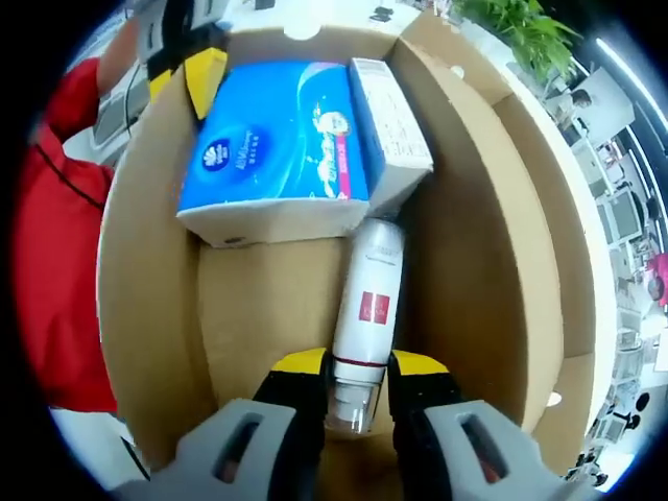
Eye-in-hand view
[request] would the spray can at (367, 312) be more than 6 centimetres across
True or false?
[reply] False
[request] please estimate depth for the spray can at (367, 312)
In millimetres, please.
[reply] About 109 millimetres
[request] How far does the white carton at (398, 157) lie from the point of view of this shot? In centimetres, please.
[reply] About 9.9 centimetres
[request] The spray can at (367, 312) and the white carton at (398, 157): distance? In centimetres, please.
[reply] About 8.0 centimetres
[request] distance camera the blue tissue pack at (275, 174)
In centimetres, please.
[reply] About 8.9 centimetres
